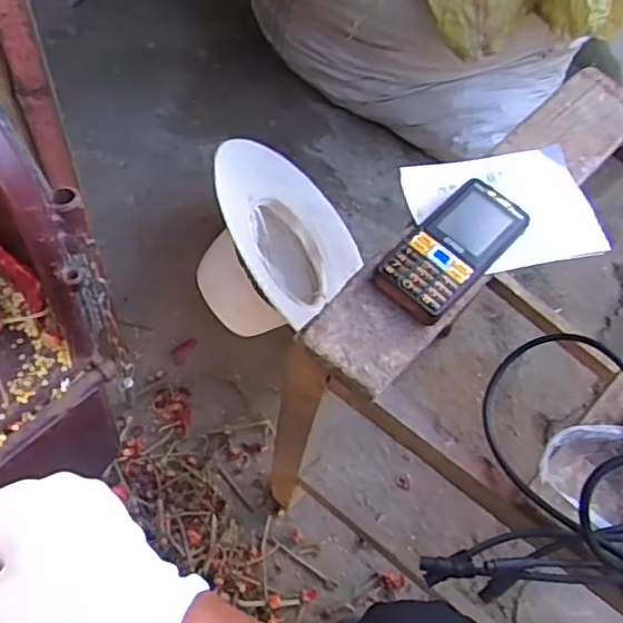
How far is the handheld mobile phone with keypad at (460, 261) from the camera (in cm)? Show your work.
Opposite edges: (395, 303), (504, 196)
Real size ≈ 11.5 cm
Apparent size = sqrt((504 - 395)^2 + (303 - 196)^2) = 153 px
Focal length ≈ 670 px
Depth = focal length * real size / apparent size = 670 * 11.5 / 153 = 50.4 cm
